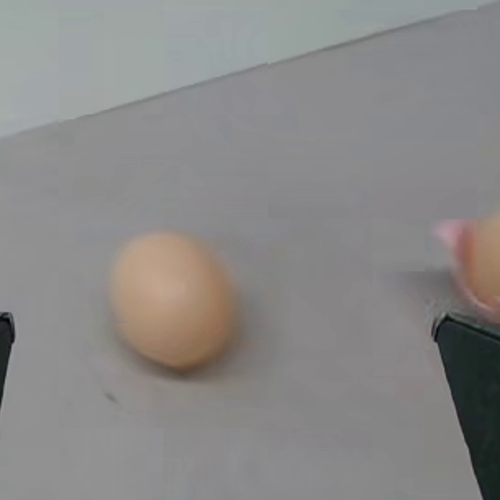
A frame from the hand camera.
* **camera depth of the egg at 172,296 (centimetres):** 20
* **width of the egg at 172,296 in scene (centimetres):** 4
